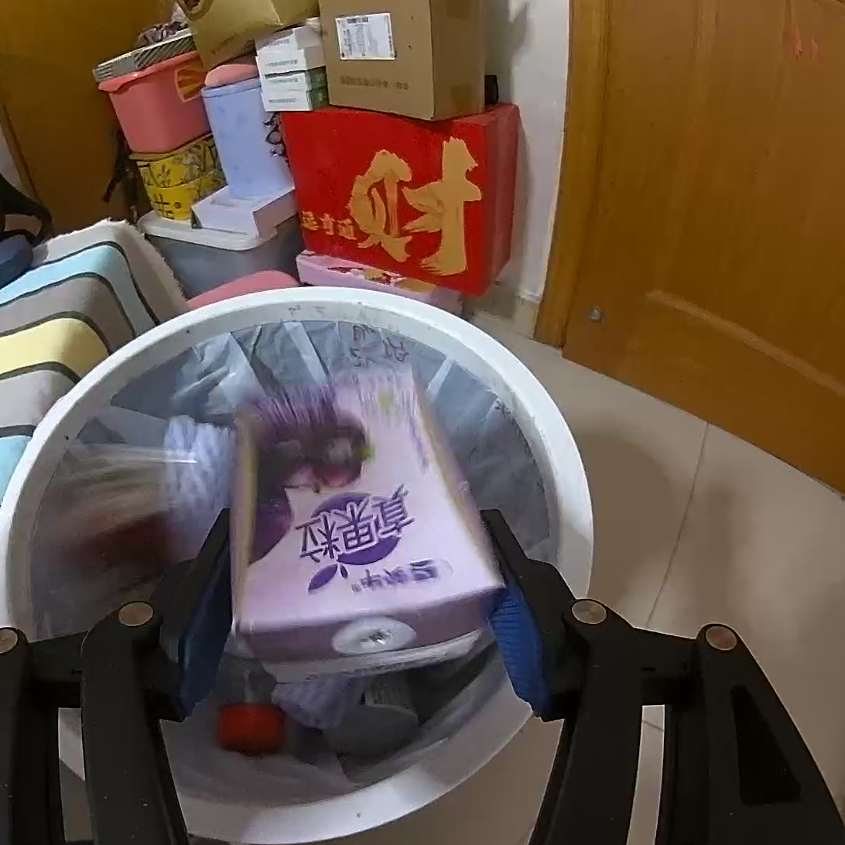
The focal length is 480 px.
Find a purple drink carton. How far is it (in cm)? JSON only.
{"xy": [364, 565], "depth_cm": 9.3}
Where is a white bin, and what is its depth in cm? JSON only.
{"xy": [489, 736], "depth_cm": 9.6}
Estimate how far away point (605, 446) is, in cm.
73.6
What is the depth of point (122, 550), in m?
0.205
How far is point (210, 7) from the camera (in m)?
0.556
